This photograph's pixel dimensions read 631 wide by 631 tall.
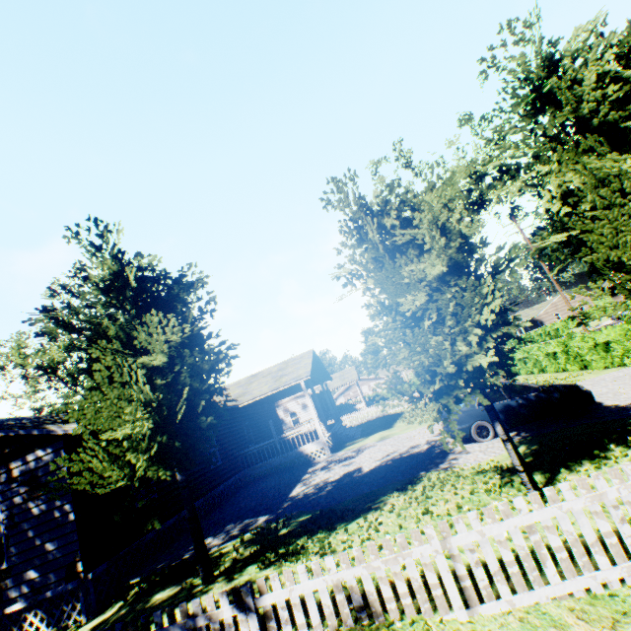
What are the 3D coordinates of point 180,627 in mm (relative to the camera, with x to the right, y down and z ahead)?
(-1918, 4447, 4496)

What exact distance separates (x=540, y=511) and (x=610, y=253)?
174 inches

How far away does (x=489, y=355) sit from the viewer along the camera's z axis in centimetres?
522

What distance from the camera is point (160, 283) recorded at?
25.6 feet

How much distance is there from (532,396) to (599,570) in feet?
25.5

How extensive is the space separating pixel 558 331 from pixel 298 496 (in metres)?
53.1

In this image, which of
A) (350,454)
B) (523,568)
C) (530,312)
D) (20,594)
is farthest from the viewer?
(530,312)

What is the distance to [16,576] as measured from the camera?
8.08 metres

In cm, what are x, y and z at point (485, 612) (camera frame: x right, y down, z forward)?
(215, 375, 398)

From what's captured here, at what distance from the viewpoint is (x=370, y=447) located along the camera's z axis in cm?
1586

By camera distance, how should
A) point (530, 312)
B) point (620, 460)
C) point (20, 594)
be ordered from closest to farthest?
1. point (620, 460)
2. point (20, 594)
3. point (530, 312)

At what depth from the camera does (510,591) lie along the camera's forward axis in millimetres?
4207

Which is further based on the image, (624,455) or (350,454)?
(350,454)

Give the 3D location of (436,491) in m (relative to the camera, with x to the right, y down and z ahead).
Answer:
(2.83, 4.12, 7.38)

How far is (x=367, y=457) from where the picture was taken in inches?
537

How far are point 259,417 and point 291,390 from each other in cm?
314

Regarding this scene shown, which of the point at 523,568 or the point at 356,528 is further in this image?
the point at 356,528

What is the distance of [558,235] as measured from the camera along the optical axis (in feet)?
24.3

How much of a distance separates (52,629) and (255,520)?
213 inches

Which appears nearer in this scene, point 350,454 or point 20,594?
point 20,594

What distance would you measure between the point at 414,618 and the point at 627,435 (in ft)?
20.6

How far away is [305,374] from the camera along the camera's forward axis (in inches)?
703

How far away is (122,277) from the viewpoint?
696cm
